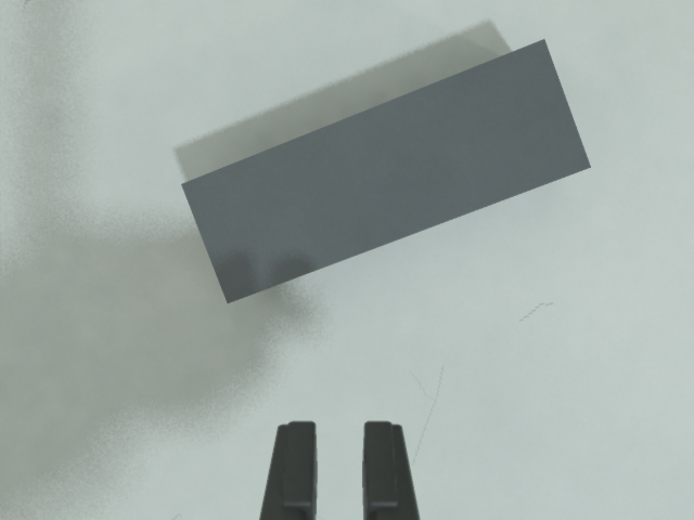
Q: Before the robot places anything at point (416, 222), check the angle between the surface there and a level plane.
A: 0 deg
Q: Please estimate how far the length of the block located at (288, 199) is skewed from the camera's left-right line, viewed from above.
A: 21 deg
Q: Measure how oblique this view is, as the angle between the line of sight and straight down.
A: 6 deg
